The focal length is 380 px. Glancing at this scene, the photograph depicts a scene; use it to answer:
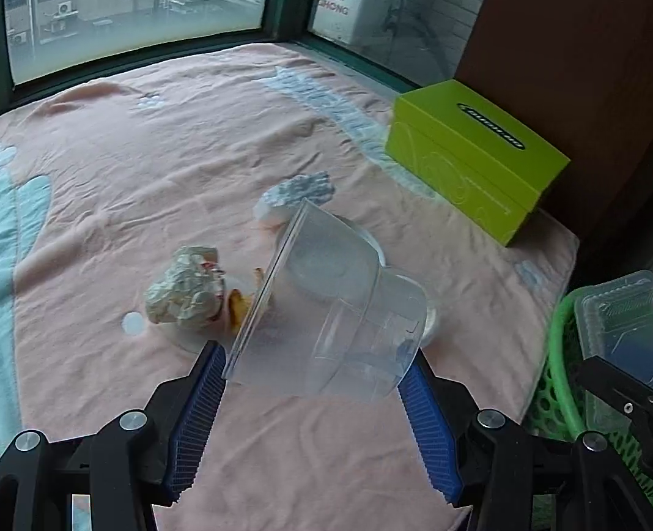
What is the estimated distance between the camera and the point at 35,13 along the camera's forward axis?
0.35 m

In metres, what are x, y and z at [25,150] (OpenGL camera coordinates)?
(-0.372, 0.140, -0.340)

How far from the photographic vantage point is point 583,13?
311mm

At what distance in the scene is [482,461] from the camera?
6.8cm

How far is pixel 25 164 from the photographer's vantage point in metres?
0.33

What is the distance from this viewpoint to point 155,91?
47.9 centimetres

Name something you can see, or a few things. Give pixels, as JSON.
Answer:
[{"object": "clear plastic cup", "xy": [340, 327]}]

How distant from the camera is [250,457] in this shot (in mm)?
211

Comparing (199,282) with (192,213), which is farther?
(192,213)

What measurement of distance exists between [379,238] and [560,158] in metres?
0.27

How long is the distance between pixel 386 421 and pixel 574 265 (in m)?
0.35

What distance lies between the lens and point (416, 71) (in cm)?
106.6

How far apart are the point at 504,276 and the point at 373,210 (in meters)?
0.16

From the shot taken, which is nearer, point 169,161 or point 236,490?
point 236,490

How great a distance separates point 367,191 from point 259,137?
0.485 ft

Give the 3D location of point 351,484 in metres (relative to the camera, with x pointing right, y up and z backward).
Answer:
(0.017, -0.141, -0.213)

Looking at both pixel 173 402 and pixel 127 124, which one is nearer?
pixel 173 402

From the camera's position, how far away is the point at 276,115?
48.9 centimetres
